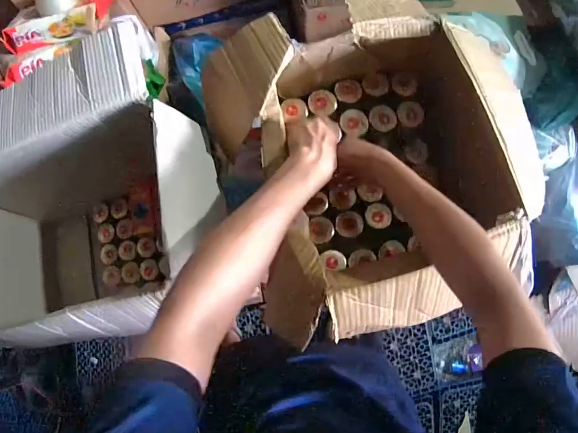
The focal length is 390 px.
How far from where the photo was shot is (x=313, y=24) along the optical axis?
34.87 inches

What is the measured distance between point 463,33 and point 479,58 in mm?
47

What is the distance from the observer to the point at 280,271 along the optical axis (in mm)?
467

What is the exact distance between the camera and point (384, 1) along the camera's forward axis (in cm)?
51.1

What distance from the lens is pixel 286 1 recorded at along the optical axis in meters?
0.911

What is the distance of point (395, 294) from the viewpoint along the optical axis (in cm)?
45.3

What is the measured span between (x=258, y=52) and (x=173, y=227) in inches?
10.58

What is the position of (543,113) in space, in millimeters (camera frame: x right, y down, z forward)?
(781, -305, 954)

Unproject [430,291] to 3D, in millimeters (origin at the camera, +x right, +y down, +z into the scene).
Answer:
(184, 97, 469)

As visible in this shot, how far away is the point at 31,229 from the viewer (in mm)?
806

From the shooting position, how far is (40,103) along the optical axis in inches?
19.76

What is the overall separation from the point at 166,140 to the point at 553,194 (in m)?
1.322

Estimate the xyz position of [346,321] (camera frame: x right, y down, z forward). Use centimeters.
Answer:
(7.4, 13.2, 47.1)

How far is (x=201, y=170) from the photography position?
54.3 centimetres

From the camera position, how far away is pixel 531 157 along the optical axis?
504mm
